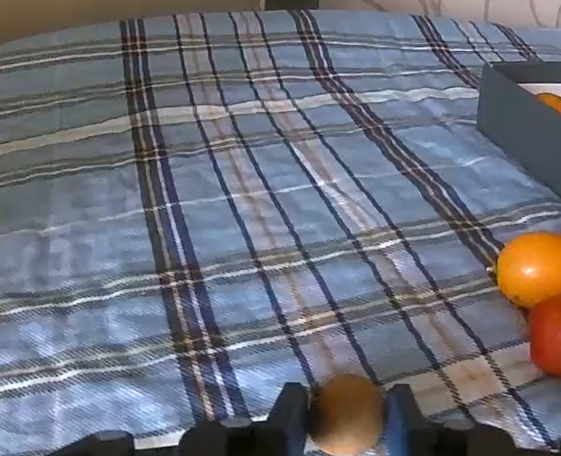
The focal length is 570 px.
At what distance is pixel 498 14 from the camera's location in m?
0.636

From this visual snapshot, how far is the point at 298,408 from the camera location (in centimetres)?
12.8

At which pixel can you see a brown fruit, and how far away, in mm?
(347, 414), 144 mm

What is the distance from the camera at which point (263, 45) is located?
39.6 cm

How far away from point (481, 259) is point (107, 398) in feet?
0.520

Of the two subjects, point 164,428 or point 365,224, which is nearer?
point 164,428

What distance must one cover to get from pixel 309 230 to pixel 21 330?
0.128 metres

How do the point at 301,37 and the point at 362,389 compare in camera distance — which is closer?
the point at 362,389

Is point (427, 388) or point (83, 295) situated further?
point (83, 295)

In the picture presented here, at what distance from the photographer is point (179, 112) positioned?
0.340 m

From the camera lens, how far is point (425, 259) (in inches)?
9.06

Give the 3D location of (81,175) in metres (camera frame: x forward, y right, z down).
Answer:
(0.287, -0.105, -0.028)

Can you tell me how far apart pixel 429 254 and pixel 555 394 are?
0.082 metres

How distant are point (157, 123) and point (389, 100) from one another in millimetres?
147

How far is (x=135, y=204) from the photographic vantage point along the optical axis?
0.870ft

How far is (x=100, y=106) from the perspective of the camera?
1.126ft

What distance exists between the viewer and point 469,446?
0.093 metres

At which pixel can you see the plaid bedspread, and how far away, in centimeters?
[45,245], 24.1 centimeters

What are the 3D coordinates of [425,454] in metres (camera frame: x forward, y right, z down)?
(0.102, 0.028, 0.044)
